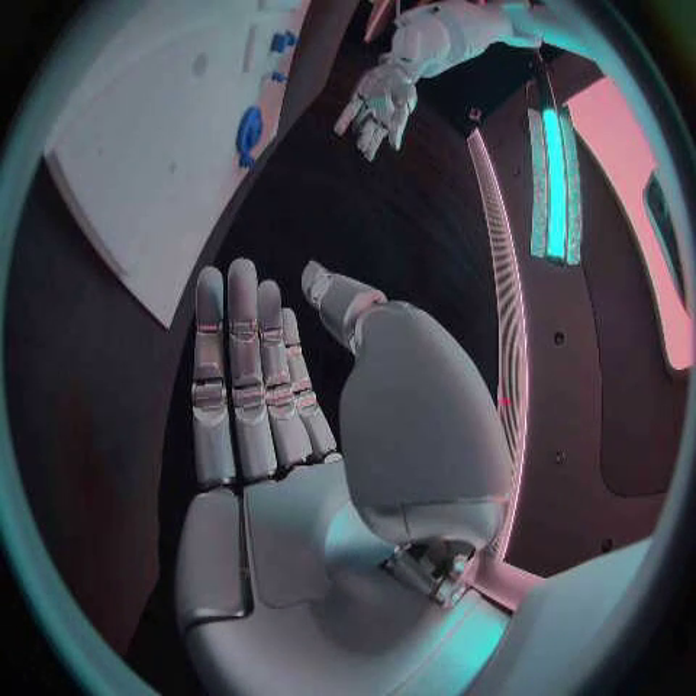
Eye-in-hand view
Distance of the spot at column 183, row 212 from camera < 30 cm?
Yes.
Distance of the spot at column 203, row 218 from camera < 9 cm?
No.
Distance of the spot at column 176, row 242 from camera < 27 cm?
Yes.
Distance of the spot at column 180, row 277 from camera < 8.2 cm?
No.
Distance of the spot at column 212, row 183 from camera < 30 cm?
Yes.
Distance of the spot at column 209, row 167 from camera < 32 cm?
Yes.
